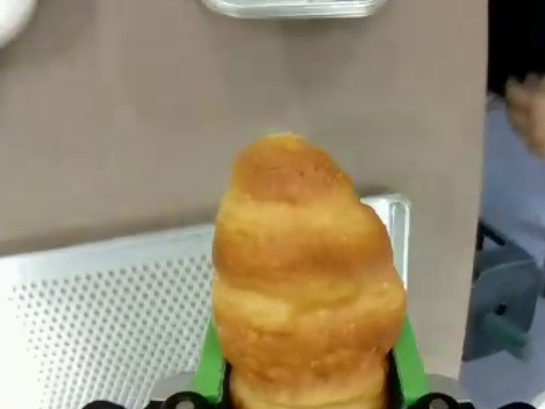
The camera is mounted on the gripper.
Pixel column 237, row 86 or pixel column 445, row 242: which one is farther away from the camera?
Looks like pixel column 445, row 242.
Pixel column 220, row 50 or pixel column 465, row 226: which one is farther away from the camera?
Looks like pixel column 465, row 226.
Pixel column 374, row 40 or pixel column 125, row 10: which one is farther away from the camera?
Looks like pixel column 374, row 40.
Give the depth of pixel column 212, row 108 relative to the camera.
It's roughly 0.319 metres from the lens.
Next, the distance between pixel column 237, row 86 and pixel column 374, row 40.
Approximately 0.106 metres.
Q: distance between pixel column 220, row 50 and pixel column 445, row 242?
Around 0.248 metres, point to point.
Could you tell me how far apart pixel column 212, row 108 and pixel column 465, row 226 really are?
My estimate is 0.244 metres.
